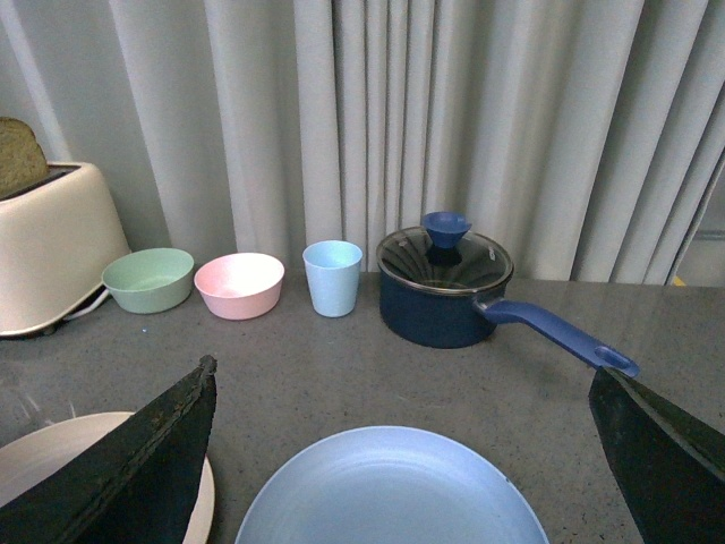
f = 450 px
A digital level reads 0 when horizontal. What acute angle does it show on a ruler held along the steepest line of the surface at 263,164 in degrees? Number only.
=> 90
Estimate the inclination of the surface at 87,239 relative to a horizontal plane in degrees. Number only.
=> 86
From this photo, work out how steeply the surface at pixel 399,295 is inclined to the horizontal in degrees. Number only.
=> 85
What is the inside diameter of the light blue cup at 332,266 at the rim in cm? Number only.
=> 7.2
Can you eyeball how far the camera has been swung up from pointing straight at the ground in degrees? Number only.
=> 60
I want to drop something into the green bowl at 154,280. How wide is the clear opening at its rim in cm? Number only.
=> 10.2
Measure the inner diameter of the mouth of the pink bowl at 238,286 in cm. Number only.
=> 10.7
